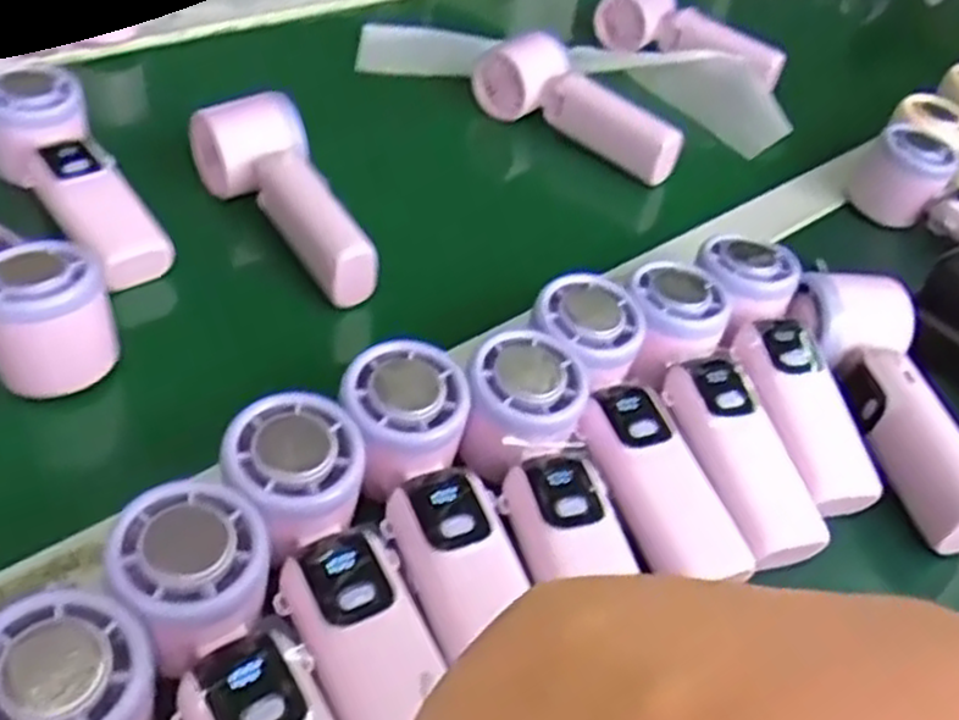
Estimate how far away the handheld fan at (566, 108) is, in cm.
67.8
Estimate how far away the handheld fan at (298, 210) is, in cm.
52.9
